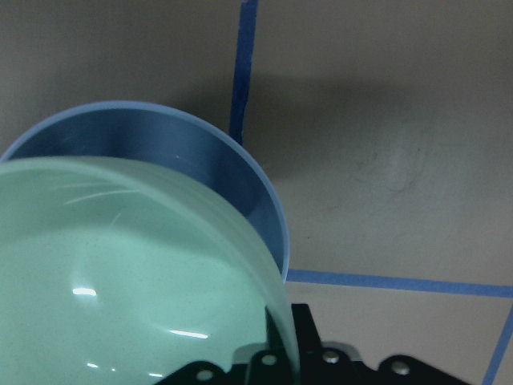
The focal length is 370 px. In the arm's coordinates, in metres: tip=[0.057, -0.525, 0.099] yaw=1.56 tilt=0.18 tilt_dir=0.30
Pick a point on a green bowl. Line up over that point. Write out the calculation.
Green bowl: at (136, 276)
Spot straight below the gripper: (268, 233)
Gap right in the picture ≈ -0.072 m
Gap up in the picture ≈ 0.009 m (measured in the arm's xy plane; from this camera angle, the point appears below the landing spot)
Picture right, in the arm's axes = (cos(yaw), sin(yaw)) = (cos(1.56), sin(1.56)) = (0.011, 1.000)
Picture up, in the arm's axes = (-sin(yaw), cos(yaw)) = (-1.000, 0.011)
Move = gap right * picture right + gap up * picture up = -0.072 * (0.011, 1.000) + 0.009 * (-1.000, 0.011) = (-0.010, -0.072) m
Goal = tip + move = (0.057, -0.525) + (-0.010, -0.072) = (0.047, -0.597) m
Distance to move = sqrt((-0.010)^2 + (-0.072)^2) = 0.073 m
Lined up already (within 0.02 m)? 0.073 >= 0.02, so no
